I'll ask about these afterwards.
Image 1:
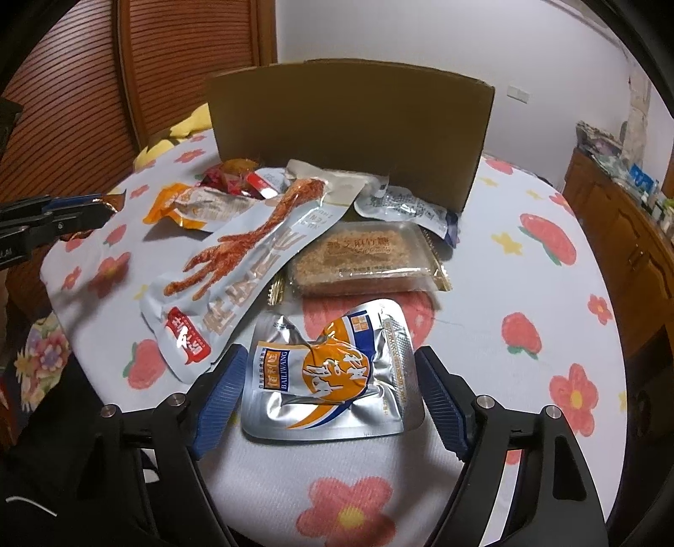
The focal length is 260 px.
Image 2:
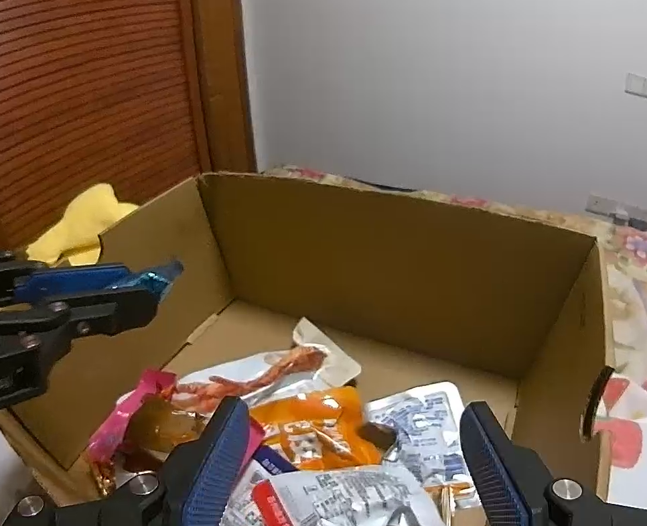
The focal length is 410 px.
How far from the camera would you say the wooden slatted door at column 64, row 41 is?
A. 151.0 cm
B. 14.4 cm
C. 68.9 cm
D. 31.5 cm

C.

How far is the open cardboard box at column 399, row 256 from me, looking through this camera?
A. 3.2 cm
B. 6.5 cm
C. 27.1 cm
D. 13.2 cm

C.

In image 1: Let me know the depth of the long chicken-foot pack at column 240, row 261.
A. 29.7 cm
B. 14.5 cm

B.

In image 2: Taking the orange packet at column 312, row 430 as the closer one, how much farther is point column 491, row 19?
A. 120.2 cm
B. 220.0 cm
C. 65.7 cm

A.

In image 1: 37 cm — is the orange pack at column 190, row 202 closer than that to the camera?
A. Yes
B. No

A.

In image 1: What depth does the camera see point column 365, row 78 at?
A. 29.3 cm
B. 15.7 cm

B.

